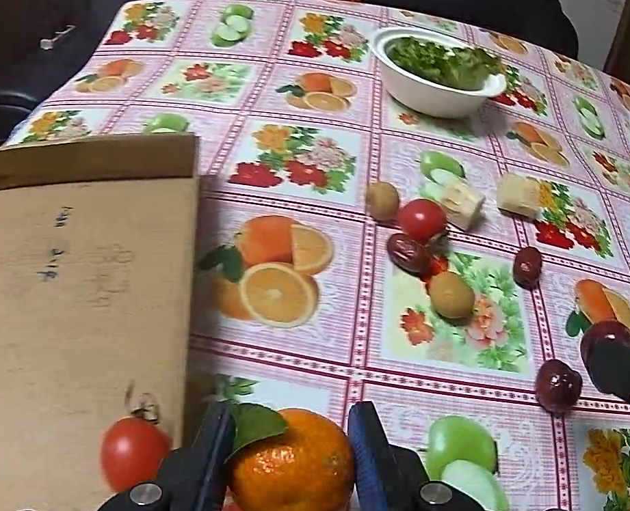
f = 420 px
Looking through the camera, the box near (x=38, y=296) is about 21 centimetres away.
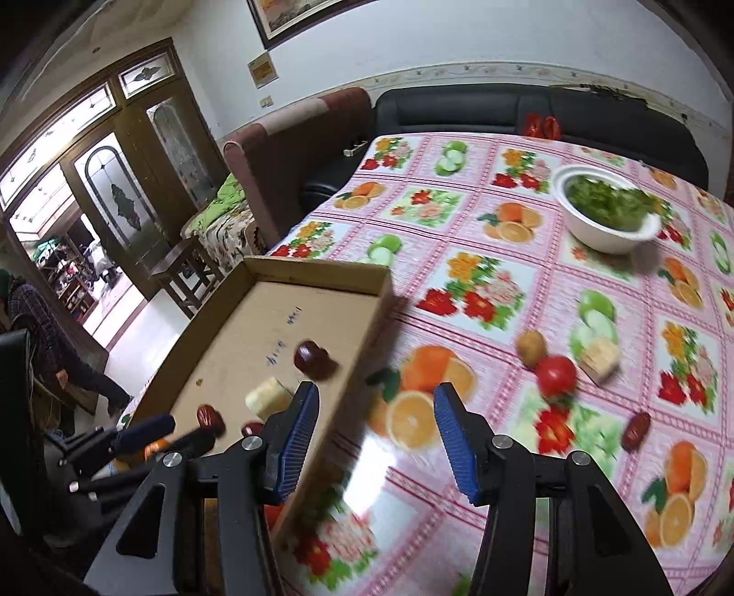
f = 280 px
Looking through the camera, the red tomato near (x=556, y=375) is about 16 centimetres away.
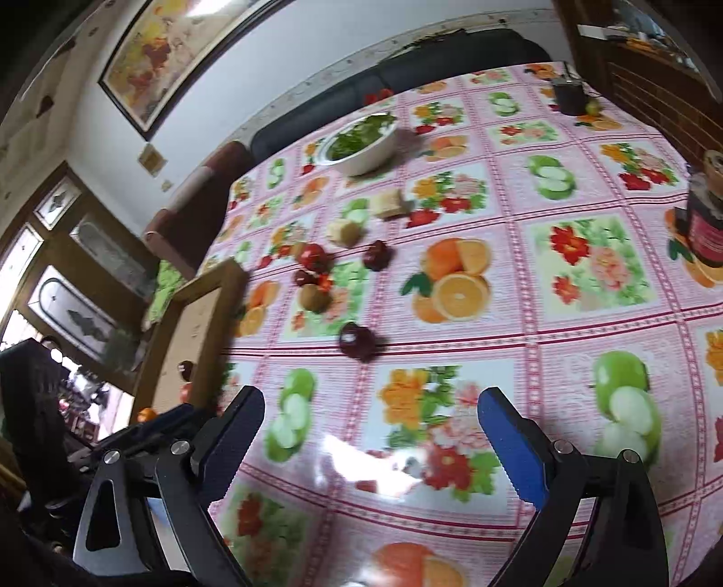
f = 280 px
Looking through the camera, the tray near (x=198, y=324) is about 39 centimetres away.
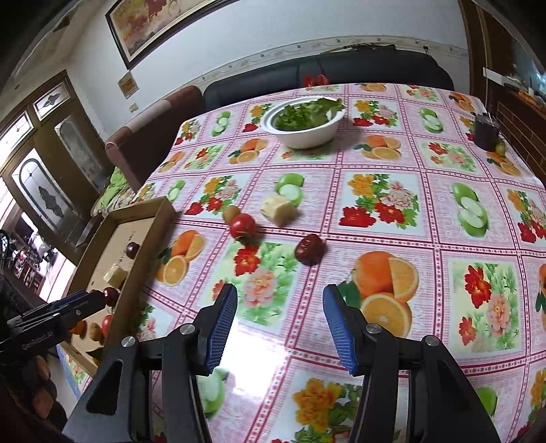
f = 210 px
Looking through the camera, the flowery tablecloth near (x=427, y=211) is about 20 centimetres away.
